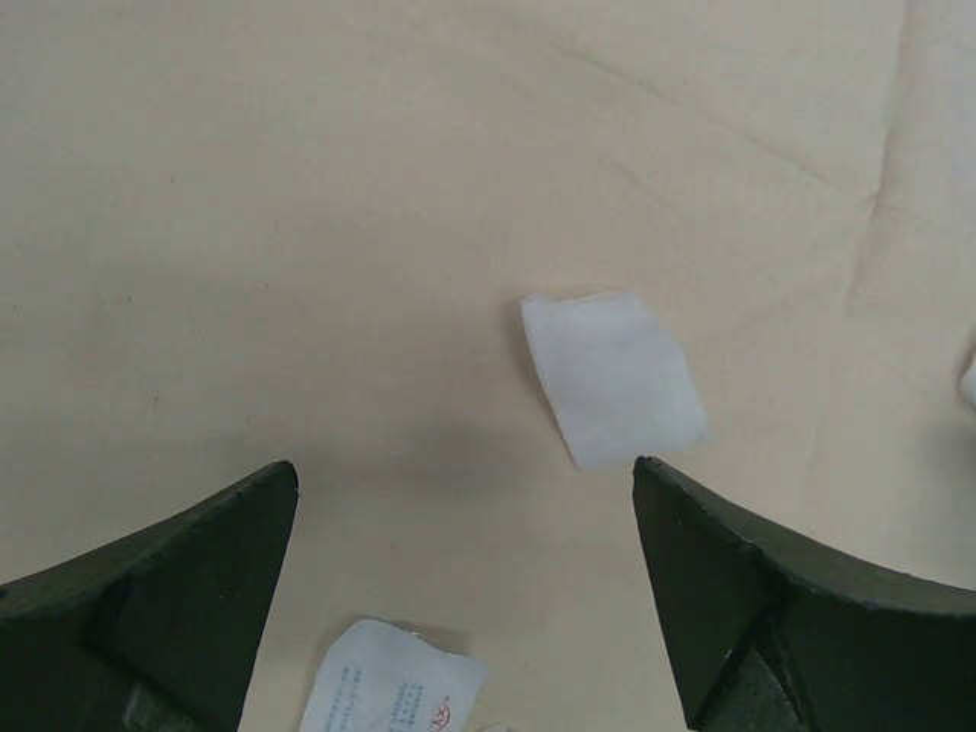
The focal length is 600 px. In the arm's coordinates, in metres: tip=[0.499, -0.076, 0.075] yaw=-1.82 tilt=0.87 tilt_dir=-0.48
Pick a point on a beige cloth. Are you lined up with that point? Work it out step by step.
Beige cloth: at (282, 214)
Going straight down, the gripper lands at: (431, 444)
Gap right in the image ≈ -0.047 m
Gap up in the image ≈ 0.073 m
Image right, in the arm's axes = (cos(yaw), sin(yaw)) = (cos(-1.82), sin(-1.82)) = (-0.247, -0.969)
Image up, in the arm's axes = (-sin(yaw), cos(yaw)) = (0.969, -0.247)
Move = gap right * image right + gap up * image up = -0.047 * (-0.247, -0.969) + 0.073 * (0.969, -0.247) = (0.082, 0.028) m
Goal = tip + move = (0.499, -0.076) + (0.082, 0.028) = (0.581, -0.048) m
Distance to move = sqrt(0.082^2 + 0.028^2) = 0.087 m
Lined up (within 0.02 m)? 0.087 >= 0.02, so no
